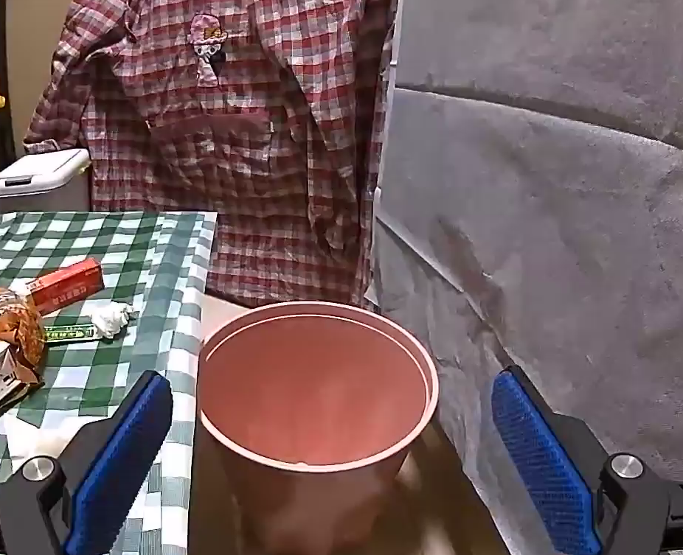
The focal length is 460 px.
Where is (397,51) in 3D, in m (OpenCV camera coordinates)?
(0.079, -0.311, 0.570)

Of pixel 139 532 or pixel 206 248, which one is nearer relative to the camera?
pixel 139 532

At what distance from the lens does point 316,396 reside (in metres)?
0.593

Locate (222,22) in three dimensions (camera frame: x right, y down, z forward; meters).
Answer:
(-0.227, -0.486, 0.747)

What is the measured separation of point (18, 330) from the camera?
1.042ft

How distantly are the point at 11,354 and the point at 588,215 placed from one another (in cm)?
44.9

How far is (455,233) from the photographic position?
43.9 centimetres

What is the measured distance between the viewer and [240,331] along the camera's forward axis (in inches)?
20.15

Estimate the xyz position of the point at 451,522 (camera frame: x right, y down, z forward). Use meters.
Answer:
(0.158, 0.352, 0.567)

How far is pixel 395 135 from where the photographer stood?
23.31 inches

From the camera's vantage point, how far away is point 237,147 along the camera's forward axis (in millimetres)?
844

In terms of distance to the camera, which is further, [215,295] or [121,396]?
[215,295]

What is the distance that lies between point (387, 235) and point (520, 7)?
14.99 inches

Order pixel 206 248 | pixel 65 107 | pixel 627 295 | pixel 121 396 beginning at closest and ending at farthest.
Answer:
pixel 627 295 < pixel 121 396 < pixel 206 248 < pixel 65 107

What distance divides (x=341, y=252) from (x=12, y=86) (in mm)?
880

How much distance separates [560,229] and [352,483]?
0.860 ft

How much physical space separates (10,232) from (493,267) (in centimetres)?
68.2

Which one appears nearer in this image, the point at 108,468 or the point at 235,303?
the point at 108,468

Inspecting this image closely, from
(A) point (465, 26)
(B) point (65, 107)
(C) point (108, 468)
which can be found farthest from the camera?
(B) point (65, 107)

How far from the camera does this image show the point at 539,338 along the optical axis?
0.309 metres

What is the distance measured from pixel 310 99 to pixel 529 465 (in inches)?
25.92

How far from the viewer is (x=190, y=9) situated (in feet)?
2.498

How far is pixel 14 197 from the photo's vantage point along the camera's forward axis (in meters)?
0.718
